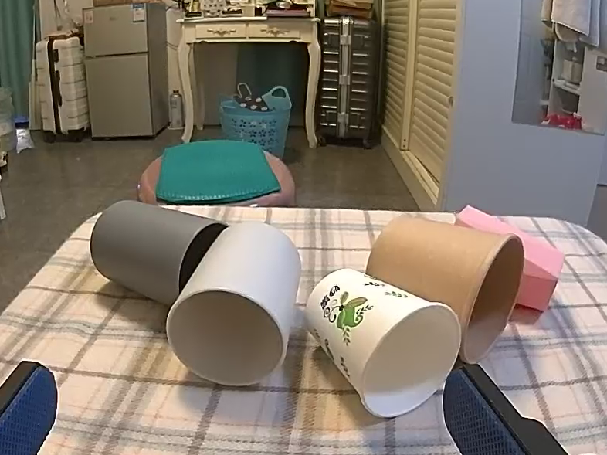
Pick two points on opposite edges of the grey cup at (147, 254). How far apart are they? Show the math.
Real size ~ 6.5 cm
Edges: (134, 290), (166, 209)
Size in pixels = sqrt((166 - 134)**2 + (290 - 209)**2) = 87 px
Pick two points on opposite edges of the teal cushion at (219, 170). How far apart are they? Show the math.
Real size ~ 18.0 cm
Edges: (160, 173), (270, 169)
Size in pixels = sqrt((270 - 160)**2 + (173 - 169)**2) = 110 px
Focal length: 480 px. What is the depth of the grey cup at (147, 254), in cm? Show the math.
Distance = focal length * real size / size in pixels = 480 * 6.5 / 87 = 35.9 cm
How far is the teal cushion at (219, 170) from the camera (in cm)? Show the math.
Distance = focal length * real size / size in pixels = 480 * 18.0 / 110 = 78.5 cm
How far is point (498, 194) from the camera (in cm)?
140.6
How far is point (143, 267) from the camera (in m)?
0.333
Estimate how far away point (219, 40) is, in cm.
236.1
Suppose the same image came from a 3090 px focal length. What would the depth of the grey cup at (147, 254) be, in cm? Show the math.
Distance = focal length * real size / size in pixels = 3090 * 6.5 / 87 = 230.9 cm
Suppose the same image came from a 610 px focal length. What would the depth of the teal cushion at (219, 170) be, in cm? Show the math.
Distance = focal length * real size / size in pixels = 610 * 18.0 / 110 = 99.8 cm
